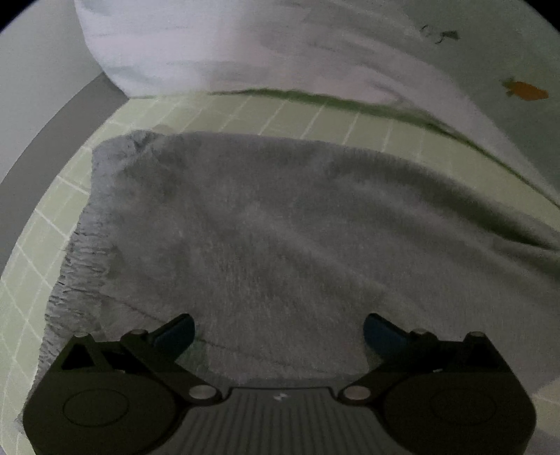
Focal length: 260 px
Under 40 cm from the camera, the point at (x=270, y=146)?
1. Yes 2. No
1
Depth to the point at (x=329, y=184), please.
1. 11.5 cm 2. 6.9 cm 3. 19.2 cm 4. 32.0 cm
3
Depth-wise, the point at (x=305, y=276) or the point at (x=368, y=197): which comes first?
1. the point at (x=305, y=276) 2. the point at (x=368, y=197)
1
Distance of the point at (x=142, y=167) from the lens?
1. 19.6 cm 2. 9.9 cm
1
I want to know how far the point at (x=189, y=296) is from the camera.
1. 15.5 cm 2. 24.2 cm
1
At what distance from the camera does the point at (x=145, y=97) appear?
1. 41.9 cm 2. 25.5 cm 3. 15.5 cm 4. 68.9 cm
2
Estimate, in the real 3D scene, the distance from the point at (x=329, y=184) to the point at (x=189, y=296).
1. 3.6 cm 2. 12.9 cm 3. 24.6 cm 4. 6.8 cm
2
